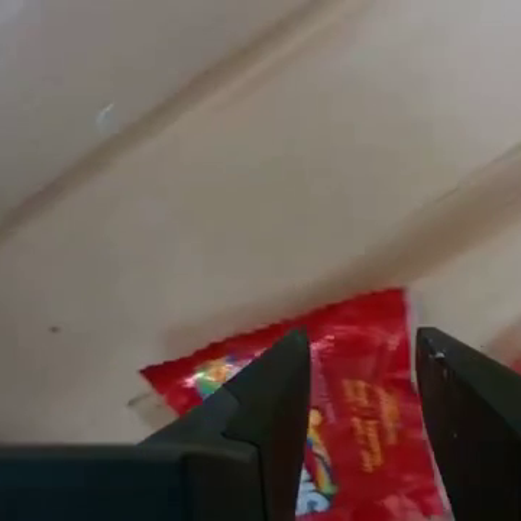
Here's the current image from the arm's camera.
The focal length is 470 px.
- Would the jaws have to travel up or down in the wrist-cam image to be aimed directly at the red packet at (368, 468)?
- Move the hand down.
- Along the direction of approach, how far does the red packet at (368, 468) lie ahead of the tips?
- I'd say 0.5 inches.
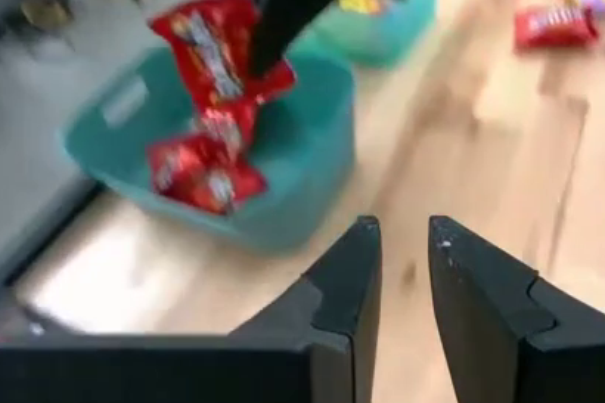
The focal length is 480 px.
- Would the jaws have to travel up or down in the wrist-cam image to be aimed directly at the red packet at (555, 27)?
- Move the hand up.
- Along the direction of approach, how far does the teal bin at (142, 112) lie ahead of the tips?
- I'd say 11.8 inches.
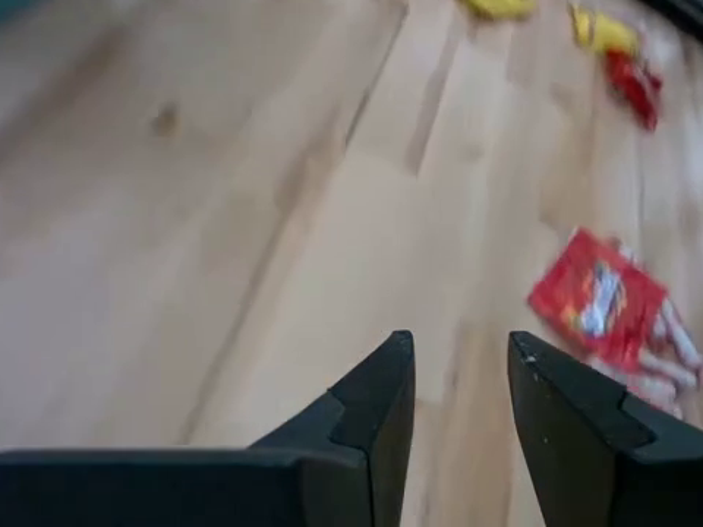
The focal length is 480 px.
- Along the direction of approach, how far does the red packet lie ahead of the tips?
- I'd say 6.6 inches.
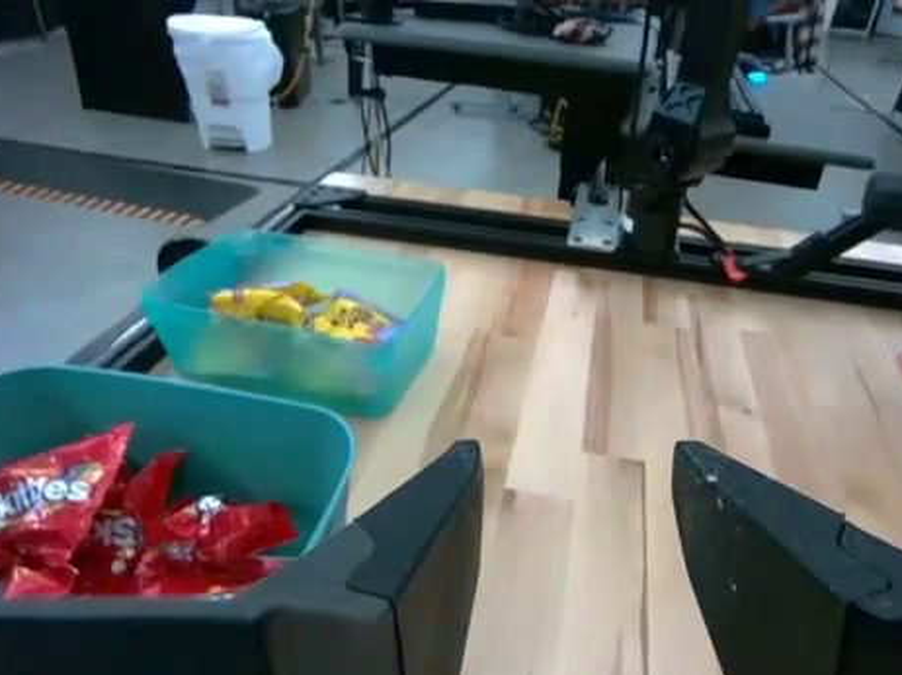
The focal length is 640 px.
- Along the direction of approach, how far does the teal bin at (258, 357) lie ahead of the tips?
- I'd say 11.8 inches.
